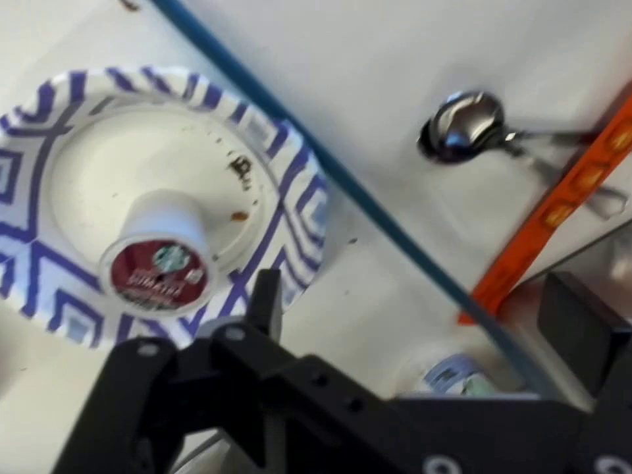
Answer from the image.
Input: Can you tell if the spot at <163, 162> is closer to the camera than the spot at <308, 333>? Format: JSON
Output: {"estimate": true}
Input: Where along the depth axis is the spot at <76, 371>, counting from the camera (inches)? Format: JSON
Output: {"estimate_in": 11.5}
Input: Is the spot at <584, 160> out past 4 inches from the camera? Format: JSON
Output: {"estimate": true}
